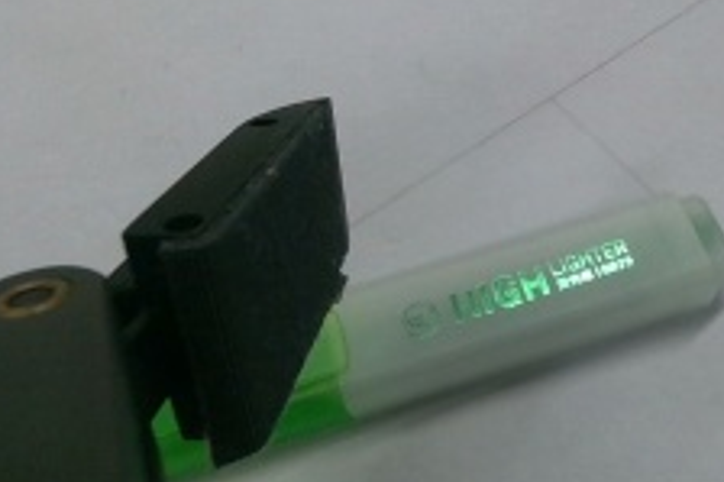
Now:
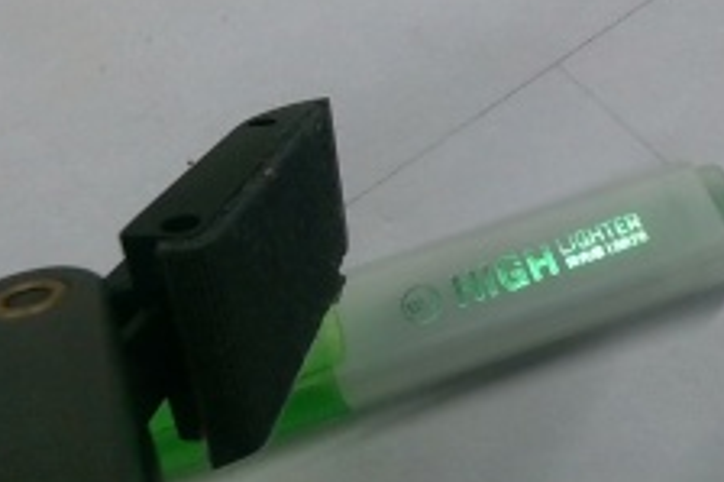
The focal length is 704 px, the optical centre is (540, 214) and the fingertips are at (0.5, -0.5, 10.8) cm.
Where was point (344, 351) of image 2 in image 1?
[347, 361]
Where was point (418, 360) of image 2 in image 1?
[417, 372]
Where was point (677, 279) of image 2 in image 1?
[660, 302]
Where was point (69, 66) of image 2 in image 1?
[91, 89]
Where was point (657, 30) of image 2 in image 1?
[648, 68]
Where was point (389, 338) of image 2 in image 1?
[390, 350]
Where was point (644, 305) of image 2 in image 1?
[630, 325]
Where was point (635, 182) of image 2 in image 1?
[622, 211]
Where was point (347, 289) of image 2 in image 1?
[348, 290]
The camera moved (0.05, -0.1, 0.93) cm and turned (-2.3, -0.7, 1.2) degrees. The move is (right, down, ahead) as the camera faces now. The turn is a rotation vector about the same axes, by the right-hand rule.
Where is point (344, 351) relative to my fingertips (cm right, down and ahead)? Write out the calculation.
Match in image 1: (347, 361)
Lens distortion: small
With the camera's turn undone = (347, 361) rotated by (2.3, 0.7, -1.2) degrees = (360, 335)
Shift in x = 360 − 344 = 16 px
Pixels from centre = 360 − 540 = -180 px
Depth = (focal length × move right − pixels from centre × move ahead) ÷ shift = (704 × 0.05 − (-180) × 0.93) ÷ 16 = (35.2 − (-167.4)) ÷ 16 = 202.6 ÷ 16 = 12.7 cm
Right of the camera = (x − centre x) × depth ÷ focal length = (344 − 540) × 12.7 ÷ 704 = -3.5 cm
Down from the camera = (y − centre y) × depth ÷ focal length = (351 − 214) × 12.7 ÷ 704 = 2.5 cm
From the fingertips = (right, down, depth) − fingertips = (-3.5, 2.5, 12.7) − (0.5, -0.5, 10.8) = (-4.0, 3.0, 1.9) cm
Between the fingers? no
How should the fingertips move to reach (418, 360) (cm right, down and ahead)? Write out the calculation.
Match in image 1: (417, 372)
Lens distortion: small
With the camera's turn undone = (417, 372) rotated by (2.3, 0.7, -1.2) degrees = (430, 345)
Shift in y = 345 − 360 = -15 px
Pixels from centre = 345 − 214 = 131 px
Depth = (focal length × move down − pixels from centre × move ahead) ÷ shift = (704 × (-0.1) − 131 × 0.93) ÷ (-15) = (-70.4 − 121.83) ÷ (-15) = -192.23 ÷ (-15) = 12.8 cm
Right of the camera = (x − centre x) × depth ÷ focal length = (418 − 540) × 12.8 ÷ 704 = -2.2 cm
Down from the camera = (y − centre y) × depth ÷ focal length = (360 − 214) × 12.8 ÷ 704 = 2.7 cm
From the fingertips = (right, down, depth) − fingertips = (-2.2, 2.7, 12.8) − (0.5, -0.5, 10.8) = (-2.7, 3.2, 2.0) cm
Between the fingers? no
